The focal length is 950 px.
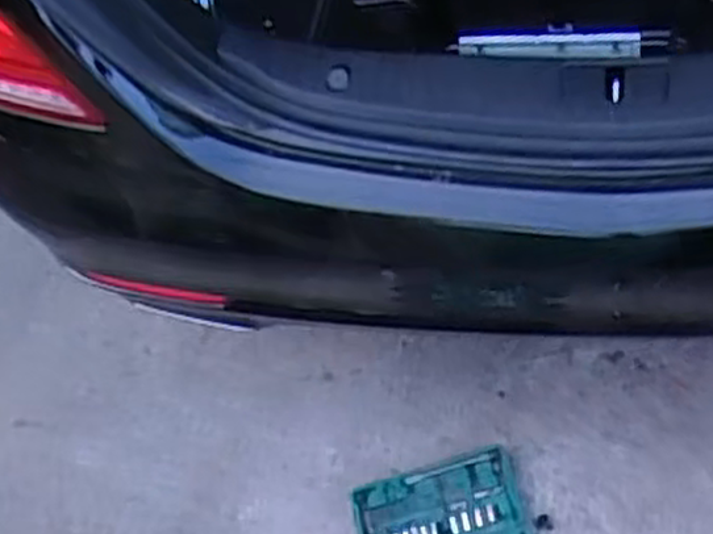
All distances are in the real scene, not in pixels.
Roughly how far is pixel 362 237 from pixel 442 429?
0.527 metres

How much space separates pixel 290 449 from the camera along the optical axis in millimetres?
1461

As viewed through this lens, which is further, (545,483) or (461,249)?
(545,483)

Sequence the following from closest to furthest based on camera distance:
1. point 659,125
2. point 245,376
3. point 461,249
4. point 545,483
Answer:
point 659,125 < point 461,249 < point 545,483 < point 245,376

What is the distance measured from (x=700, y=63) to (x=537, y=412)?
67.7 centimetres

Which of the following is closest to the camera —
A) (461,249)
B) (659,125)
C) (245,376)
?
(659,125)

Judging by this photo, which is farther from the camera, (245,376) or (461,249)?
(245,376)

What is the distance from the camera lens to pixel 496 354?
1.463 meters

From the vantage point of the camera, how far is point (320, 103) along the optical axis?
3.129 feet

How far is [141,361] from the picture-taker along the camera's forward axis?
1547mm

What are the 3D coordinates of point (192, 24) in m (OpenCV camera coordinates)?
(-0.149, -0.231, 0.942)

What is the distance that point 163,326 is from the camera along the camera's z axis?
1.554 metres

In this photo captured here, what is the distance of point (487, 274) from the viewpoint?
1.008 metres

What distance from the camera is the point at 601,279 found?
98.1cm

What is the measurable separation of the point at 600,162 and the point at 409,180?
0.196 m

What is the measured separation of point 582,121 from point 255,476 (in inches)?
31.00

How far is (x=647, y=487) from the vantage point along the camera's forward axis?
134.7cm

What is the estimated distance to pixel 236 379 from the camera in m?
1.531

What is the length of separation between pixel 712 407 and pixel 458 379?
15.29 inches

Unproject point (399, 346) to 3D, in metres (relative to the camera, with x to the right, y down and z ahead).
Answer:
(0.071, 0.120, 1.482)

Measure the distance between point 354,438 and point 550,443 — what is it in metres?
0.290

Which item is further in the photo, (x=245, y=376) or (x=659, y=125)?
(x=245, y=376)

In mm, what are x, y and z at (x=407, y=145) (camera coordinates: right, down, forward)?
(52, -120, 943)
